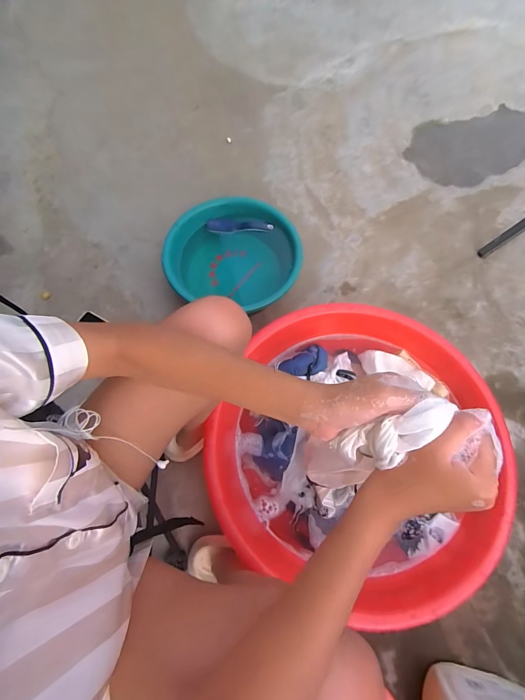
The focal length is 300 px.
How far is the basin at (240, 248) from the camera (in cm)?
84.9
